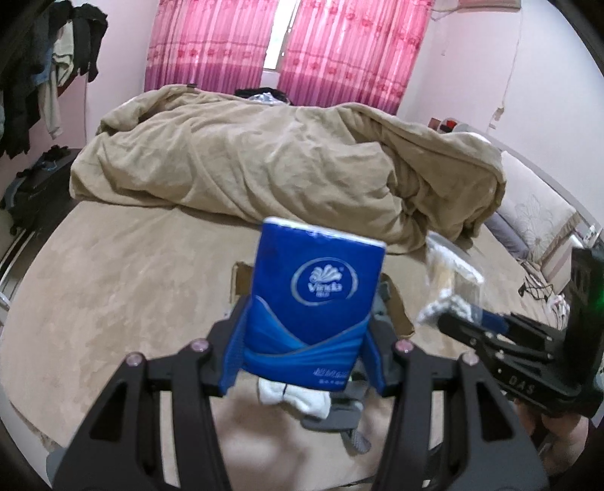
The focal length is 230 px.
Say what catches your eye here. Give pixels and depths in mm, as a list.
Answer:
- blue tissue pack [313, 298]: 93 mm

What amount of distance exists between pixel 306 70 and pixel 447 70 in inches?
64.00

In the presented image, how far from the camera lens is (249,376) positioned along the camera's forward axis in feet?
0.840

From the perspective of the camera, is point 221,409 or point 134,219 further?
point 134,219

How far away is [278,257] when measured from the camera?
0.313 ft

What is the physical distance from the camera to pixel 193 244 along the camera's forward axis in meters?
0.404

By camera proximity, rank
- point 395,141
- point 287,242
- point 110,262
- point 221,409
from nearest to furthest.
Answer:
point 287,242
point 221,409
point 110,262
point 395,141

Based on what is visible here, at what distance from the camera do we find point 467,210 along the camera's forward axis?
1.526 feet

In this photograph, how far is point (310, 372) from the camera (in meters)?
0.094

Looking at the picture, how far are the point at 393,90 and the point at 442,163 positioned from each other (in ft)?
8.757

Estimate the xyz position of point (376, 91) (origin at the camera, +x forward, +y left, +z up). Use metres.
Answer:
(2.245, -0.924, 1.850)

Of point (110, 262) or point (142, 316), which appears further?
point (110, 262)

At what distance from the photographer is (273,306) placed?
0.314 ft

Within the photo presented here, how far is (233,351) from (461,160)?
20.64 inches

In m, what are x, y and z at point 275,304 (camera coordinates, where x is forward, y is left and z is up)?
(0.096, 0.010, -0.025)

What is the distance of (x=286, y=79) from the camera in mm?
2076

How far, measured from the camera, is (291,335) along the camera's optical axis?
9.5 cm

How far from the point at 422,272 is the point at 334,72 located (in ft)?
8.318
